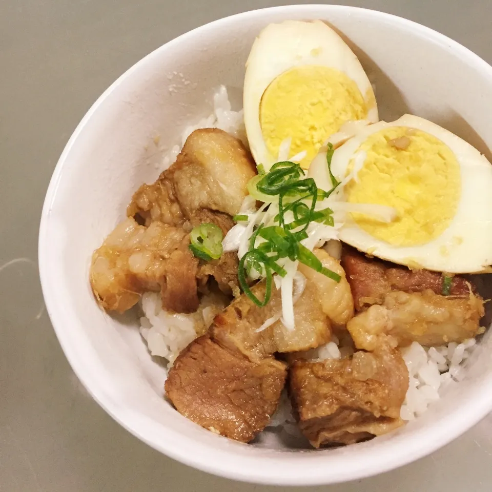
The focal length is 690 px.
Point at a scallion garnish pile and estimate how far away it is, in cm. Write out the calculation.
Location: (275, 228)
Edge pixels: (239, 281), (331, 145)
Apparent span = sqrt((331 - 239)^2 + (281 - 145)^2) = 164 px
Real span: about 4.6 cm
Distance from the camera = focal length * real span / apparent span = 690 * 4.6 / 164 = 19.4 cm
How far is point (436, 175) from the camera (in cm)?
19.8
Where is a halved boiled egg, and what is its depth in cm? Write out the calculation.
Location: (302, 90)
Edge pixels: (265, 168), (331, 29)
Apparent span = sqrt((331 - 265)^2 + (168 - 29)^2) = 154 px
Real span: about 4.7 cm
Distance from the camera = focal length * real span / apparent span = 690 * 4.7 / 154 = 21.1 cm
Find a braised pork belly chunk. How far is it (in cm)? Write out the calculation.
Location: (171, 225)
Edge pixels: (118, 310), (238, 141)
Apparent span = sqrt((238 - 118)^2 + (310 - 141)^2) = 207 px
Real span: about 6.2 cm
Distance from the camera = focal length * real span / apparent span = 690 * 6.2 / 207 = 20.7 cm
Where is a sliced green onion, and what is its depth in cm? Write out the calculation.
Location: (268, 275)
Edge pixels: (250, 249), (261, 307)
Apparent span = sqrt((261 - 250)^2 + (307 - 249)^2) = 59 px
Real span: about 1.6 cm
Distance from the camera = focal length * real span / apparent span = 690 * 1.6 / 59 = 18.7 cm
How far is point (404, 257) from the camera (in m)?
0.20
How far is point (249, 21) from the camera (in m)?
0.21
